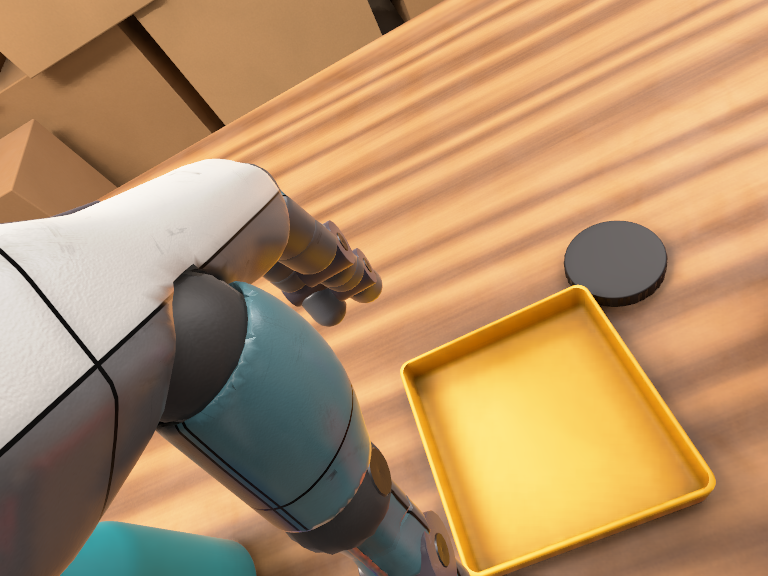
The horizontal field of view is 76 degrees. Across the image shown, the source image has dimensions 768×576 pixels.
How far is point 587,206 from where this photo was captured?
0.395m

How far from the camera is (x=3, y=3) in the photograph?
4.787 feet

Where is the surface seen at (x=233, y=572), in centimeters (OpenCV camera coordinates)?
(-9.8, 18.6, 32.2)

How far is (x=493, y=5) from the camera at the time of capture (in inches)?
22.98

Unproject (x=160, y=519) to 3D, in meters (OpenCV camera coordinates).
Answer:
(-0.181, 0.187, 0.399)

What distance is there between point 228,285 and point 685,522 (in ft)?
0.944

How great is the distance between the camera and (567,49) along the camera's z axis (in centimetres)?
49.7

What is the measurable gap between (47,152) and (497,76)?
177.9 centimetres

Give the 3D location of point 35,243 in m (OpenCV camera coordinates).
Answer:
(-0.053, -0.007, 0.075)

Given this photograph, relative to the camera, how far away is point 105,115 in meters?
1.850

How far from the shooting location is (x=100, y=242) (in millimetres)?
83

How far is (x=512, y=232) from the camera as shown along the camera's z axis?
410mm

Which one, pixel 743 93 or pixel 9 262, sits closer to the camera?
pixel 9 262

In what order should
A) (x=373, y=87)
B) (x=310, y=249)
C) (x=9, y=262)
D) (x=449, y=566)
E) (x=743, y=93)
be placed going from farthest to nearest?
(x=373, y=87) > (x=743, y=93) > (x=310, y=249) > (x=449, y=566) > (x=9, y=262)

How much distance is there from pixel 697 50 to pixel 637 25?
70mm

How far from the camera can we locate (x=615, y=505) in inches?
11.13

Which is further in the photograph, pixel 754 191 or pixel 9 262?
pixel 754 191

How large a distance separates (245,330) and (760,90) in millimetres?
465

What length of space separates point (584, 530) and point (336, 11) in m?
1.854

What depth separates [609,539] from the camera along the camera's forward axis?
0.915 feet

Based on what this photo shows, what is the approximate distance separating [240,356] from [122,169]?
7.415 ft

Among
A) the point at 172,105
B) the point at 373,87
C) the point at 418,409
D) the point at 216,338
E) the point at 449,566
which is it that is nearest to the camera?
the point at 216,338

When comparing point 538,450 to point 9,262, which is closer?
point 9,262
